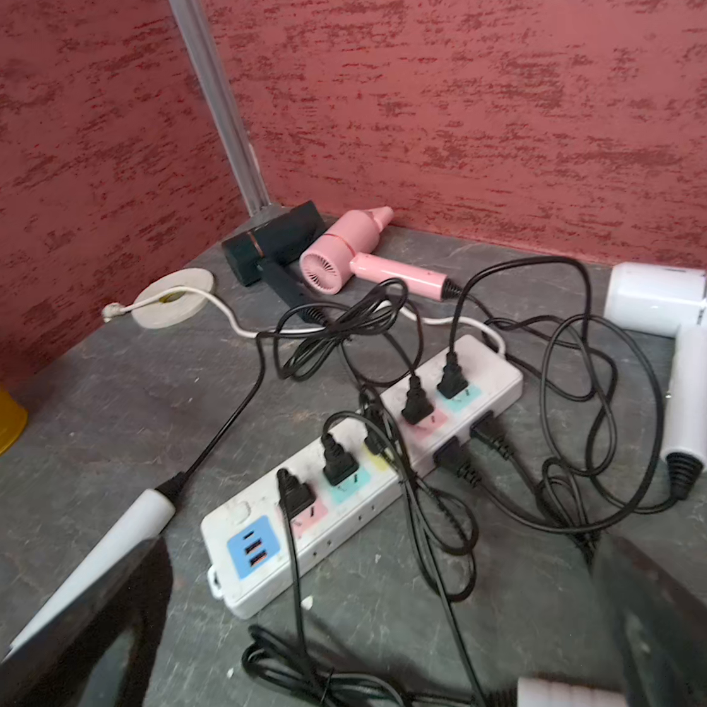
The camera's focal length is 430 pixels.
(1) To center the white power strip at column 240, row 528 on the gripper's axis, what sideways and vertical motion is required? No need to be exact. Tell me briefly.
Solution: It's 0.12 m to the left and 0.20 m down.
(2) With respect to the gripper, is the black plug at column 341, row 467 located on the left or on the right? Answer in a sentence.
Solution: For alignment with the black plug at column 341, row 467, the direction of travel is left.
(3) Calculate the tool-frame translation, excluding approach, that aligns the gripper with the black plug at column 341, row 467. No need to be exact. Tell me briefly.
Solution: It's 0.04 m to the left and 0.17 m down.
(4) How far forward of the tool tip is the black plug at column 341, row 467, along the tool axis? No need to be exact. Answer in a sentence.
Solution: In the gripper's forward direction, the gap from the tips to the black plug at column 341, row 467 measures 0.20 m.
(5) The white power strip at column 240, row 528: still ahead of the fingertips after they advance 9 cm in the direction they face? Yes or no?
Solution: Yes
